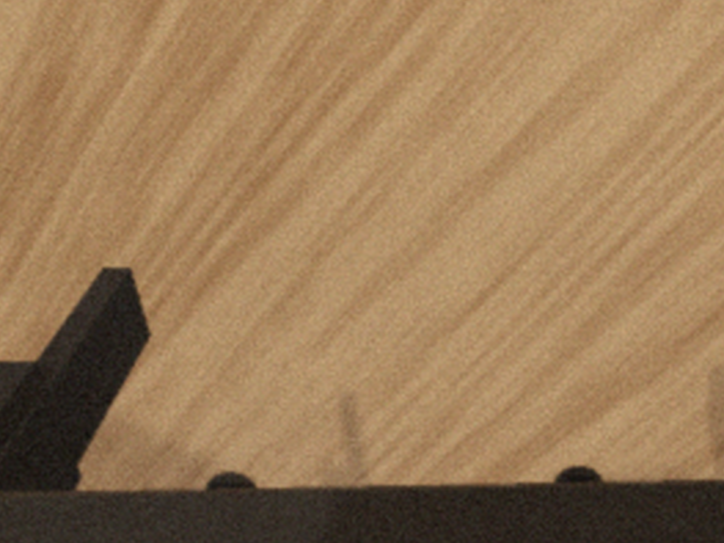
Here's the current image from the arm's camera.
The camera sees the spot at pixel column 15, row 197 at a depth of 29.2 cm.
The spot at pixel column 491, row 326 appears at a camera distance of 24.3 cm.
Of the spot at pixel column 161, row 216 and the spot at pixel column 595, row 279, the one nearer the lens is the spot at pixel column 595, row 279.
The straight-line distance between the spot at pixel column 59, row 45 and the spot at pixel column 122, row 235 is 6.0 cm.
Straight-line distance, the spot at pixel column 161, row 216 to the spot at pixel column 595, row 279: 13.5 cm.
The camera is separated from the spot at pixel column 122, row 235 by 28.2 cm.
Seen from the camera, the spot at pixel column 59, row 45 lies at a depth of 26.2 cm.
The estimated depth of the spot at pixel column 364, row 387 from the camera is 27.0 cm.
